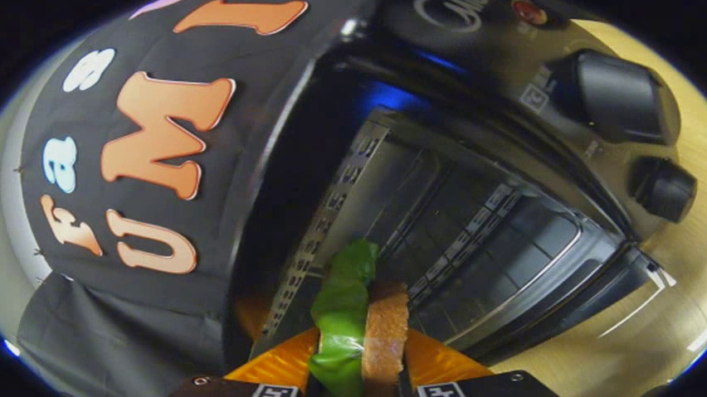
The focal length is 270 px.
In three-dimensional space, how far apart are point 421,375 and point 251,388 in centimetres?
5.9cm
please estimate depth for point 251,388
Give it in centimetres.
6.0cm
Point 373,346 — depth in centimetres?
8.3cm
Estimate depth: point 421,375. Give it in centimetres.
7.4cm
